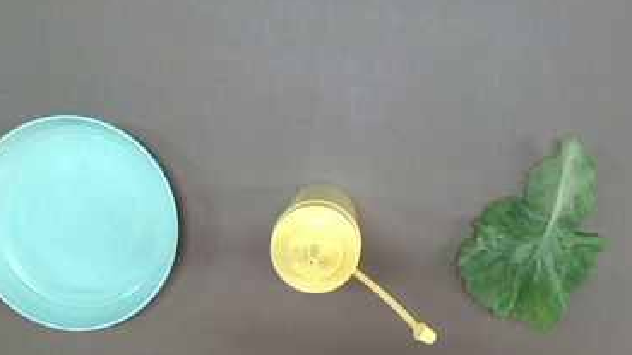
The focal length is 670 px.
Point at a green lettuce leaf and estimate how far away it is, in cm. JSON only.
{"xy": [526, 258], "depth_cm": 59.3}
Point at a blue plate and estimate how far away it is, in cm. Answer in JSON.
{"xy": [71, 203], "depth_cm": 61.7}
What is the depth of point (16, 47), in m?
0.609
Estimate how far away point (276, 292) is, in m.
0.626
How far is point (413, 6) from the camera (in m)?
0.587
